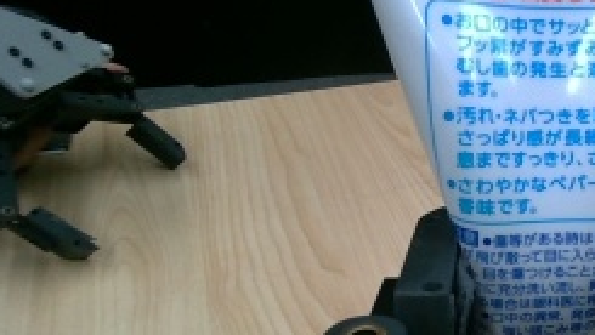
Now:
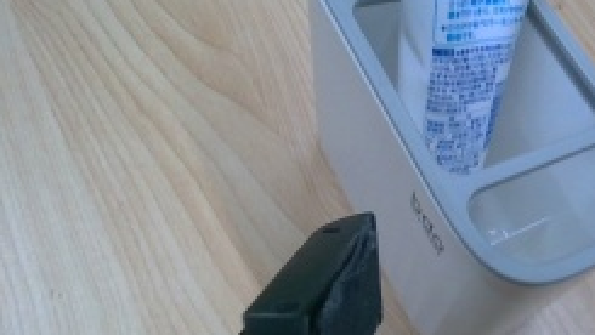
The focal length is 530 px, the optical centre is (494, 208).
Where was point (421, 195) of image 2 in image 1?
out of view
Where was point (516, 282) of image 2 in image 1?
out of view
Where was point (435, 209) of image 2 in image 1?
out of view
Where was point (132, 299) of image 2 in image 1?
out of view
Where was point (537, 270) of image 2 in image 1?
out of view
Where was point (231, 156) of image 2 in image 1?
out of view
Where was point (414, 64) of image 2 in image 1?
out of view
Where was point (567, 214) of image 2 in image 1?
out of view
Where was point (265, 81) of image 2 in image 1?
out of view
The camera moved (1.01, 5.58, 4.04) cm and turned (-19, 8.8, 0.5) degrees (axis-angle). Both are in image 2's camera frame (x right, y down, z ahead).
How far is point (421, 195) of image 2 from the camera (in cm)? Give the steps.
Match in image 1: out of view, so can't triangulate
Depth ≈ 15.7 cm
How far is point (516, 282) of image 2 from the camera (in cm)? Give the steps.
Match in image 1: out of view, so can't triangulate
Depth ≈ 14.4 cm
